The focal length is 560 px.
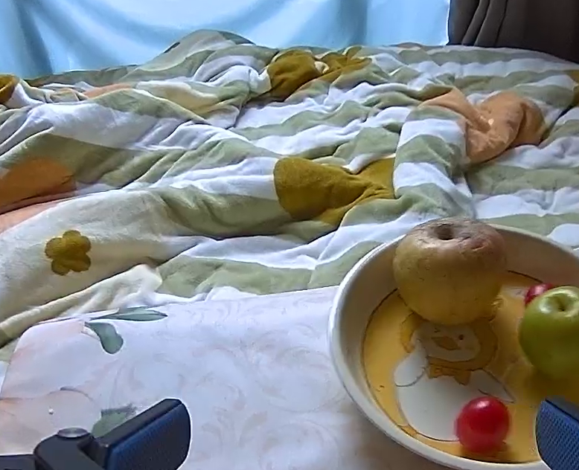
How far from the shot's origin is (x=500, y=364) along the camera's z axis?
1.039ft

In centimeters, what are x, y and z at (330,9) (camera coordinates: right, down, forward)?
(9.9, -62.1, 143.4)

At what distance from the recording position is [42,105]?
0.864 metres

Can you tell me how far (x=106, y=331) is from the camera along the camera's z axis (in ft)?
1.237

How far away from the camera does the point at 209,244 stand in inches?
28.90

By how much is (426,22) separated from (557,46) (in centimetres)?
37.9

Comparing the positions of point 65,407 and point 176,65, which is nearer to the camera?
point 65,407

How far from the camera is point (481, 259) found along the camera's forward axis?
310mm

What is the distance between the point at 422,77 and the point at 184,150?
0.479 metres

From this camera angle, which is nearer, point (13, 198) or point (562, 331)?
point (562, 331)

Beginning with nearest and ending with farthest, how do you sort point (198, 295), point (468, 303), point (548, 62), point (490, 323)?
point (468, 303) < point (490, 323) < point (198, 295) < point (548, 62)

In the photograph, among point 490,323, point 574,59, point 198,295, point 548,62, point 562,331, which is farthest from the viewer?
point 574,59

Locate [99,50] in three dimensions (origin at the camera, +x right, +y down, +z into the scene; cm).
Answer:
(-54.0, -51.7, 143.3)

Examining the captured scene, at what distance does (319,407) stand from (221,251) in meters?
0.430

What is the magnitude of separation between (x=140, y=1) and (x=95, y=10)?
0.128 m

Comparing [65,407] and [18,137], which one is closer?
[65,407]

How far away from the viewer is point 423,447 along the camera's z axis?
0.817ft

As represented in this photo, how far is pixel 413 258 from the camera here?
0.324m

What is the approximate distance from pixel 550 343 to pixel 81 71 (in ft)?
4.208

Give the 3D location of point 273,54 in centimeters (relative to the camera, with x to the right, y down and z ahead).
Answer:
(-4.3, -40.4, 120.2)

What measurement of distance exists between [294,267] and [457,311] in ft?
1.238

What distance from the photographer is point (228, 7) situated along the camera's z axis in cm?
140.4

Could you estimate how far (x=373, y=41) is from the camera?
4.909 feet
